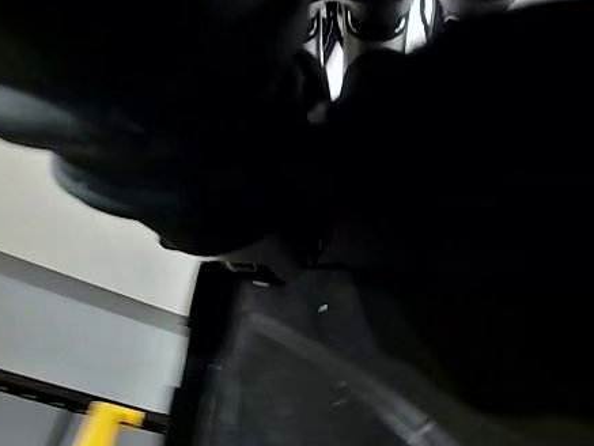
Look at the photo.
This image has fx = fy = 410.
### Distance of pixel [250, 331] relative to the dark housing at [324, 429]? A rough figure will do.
roughly 2 cm

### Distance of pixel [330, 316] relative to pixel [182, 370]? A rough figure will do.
roughly 3 cm

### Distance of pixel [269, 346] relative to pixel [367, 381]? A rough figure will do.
roughly 2 cm

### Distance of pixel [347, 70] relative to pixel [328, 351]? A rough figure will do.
roughly 5 cm

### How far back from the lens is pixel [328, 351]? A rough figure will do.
roughly 7 cm

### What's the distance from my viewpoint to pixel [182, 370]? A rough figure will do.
roughly 8 cm

